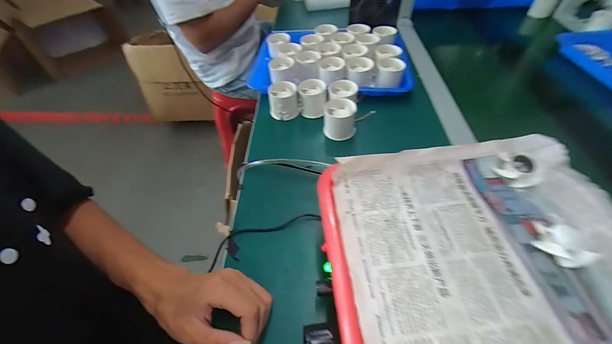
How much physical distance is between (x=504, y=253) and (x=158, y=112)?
170.2cm

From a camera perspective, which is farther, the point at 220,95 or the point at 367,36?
the point at 220,95

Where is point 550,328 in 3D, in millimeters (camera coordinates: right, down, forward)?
(188, 120, 201)

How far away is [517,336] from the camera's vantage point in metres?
0.199

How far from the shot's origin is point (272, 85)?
508 mm

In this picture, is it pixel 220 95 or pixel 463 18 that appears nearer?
pixel 463 18

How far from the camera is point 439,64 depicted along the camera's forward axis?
1.014 metres

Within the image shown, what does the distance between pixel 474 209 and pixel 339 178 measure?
0.140 metres

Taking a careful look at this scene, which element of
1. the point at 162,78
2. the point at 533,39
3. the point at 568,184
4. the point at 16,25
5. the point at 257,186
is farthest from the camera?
the point at 16,25

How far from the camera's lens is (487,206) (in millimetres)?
271

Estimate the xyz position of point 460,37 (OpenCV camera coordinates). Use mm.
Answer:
(522, -455, 884)

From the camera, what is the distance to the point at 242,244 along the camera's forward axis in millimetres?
350

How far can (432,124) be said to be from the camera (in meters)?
0.519

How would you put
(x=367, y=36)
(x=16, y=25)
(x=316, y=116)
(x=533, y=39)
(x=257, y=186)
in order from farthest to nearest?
1. (x=16, y=25)
2. (x=533, y=39)
3. (x=367, y=36)
4. (x=316, y=116)
5. (x=257, y=186)

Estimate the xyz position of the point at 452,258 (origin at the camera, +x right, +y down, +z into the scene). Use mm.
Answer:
(134, 79, 240)

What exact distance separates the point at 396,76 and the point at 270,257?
0.408m

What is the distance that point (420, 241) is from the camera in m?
0.251

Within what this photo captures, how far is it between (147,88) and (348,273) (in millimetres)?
1573

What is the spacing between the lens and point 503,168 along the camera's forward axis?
0.966ft

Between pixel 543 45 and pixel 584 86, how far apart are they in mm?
211

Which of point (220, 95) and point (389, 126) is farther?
point (220, 95)

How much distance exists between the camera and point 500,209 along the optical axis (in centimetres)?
26.8

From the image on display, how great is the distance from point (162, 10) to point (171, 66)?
69.0cm
